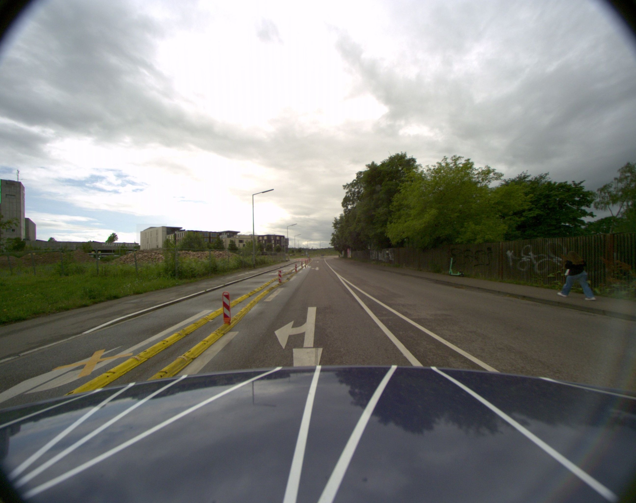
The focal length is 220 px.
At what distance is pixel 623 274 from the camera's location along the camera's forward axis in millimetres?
6624

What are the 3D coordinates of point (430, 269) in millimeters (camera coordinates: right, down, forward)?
(8795, 1229, 17686)

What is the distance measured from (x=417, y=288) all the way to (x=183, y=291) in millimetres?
11186

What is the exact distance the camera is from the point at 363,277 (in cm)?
1585

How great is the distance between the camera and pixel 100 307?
743 centimetres

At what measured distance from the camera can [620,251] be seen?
718 centimetres

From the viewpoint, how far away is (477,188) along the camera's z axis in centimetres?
1495

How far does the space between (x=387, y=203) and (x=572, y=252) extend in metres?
19.5

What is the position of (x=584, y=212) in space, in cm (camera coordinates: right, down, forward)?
(5277, -822, 4448)

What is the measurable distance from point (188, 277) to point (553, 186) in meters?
64.6

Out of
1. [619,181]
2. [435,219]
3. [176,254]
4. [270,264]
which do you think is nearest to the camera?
[176,254]

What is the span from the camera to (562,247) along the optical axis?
28.9 ft

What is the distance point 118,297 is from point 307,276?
35.3 ft

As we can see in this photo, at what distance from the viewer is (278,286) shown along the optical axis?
36.5ft

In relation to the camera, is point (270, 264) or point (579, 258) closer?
point (579, 258)

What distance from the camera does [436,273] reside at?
1604 centimetres

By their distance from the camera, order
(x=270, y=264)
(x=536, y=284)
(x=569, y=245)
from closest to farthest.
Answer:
(x=569, y=245) → (x=536, y=284) → (x=270, y=264)

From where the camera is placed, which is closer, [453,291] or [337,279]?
[453,291]

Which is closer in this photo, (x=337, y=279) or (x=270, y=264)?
(x=337, y=279)

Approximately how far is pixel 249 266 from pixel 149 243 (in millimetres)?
56220

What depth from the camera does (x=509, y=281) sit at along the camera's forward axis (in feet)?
36.3

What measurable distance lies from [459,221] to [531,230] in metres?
46.5

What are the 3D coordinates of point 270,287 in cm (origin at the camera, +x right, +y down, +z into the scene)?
(-263, 176, 1189)
